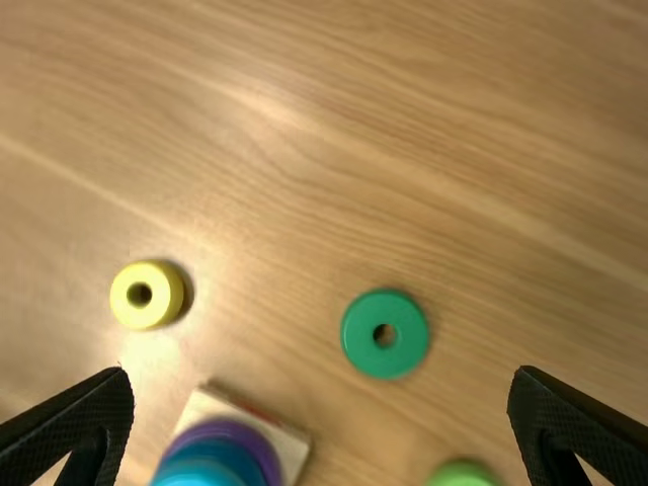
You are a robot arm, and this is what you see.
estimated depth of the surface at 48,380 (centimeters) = 28.0
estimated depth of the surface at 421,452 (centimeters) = 26.3
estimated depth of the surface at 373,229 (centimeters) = 27.6
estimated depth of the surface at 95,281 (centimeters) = 28.4
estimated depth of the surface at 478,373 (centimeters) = 26.5
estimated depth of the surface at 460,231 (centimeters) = 27.3
